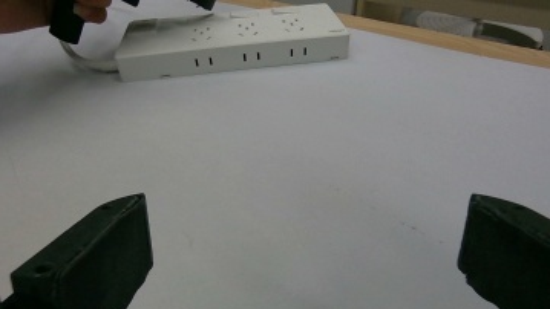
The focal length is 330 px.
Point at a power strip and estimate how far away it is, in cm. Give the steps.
Position in the image: (232, 42)
Edges: (116, 52), (346, 31)
Size in pixels = sqrt((346 - 116)**2 + (52 - 31)**2) = 231 px
Real size ~ 21.0 cm
Distance from the camera = focal length * real size / size in pixels = 330 * 21.0 / 231 = 30.0 cm
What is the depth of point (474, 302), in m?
0.147
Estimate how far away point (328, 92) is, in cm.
27.8
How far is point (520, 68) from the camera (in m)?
0.295
